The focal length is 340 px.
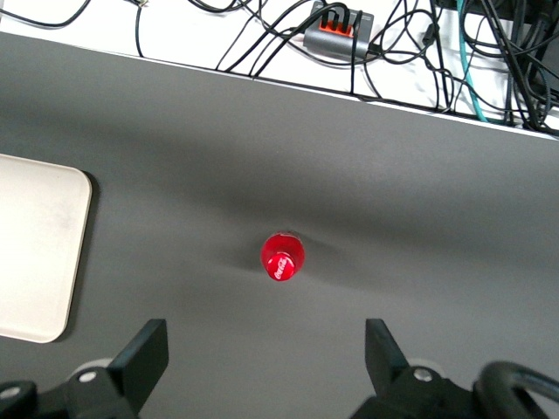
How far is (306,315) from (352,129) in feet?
0.932

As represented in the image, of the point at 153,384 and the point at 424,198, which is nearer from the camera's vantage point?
the point at 153,384

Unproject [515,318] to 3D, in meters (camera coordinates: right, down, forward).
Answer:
(0.346, 0.162, 0.497)

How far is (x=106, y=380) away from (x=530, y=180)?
58.6 centimetres

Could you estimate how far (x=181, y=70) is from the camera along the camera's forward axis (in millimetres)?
500

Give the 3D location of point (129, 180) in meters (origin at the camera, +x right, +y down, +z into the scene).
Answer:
(-0.230, -0.044, 0.502)

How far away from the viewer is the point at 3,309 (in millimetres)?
504

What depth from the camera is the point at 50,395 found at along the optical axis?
3.82 inches

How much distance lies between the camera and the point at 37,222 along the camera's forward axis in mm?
502

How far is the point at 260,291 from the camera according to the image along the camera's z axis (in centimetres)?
50.0

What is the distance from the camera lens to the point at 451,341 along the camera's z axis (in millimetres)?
497

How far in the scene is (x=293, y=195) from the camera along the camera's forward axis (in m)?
0.499

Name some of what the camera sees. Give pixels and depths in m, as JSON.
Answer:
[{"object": "coke bottle", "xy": [283, 257], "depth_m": 0.321}, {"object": "tray", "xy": [35, 253], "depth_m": 0.503}, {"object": "power strip", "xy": [338, 23], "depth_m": 0.487}]

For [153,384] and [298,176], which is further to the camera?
[298,176]

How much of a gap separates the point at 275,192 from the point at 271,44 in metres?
0.220

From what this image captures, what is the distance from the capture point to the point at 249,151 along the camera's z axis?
0.499 metres

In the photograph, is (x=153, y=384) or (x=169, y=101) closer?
(x=153, y=384)

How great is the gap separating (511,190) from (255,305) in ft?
1.367
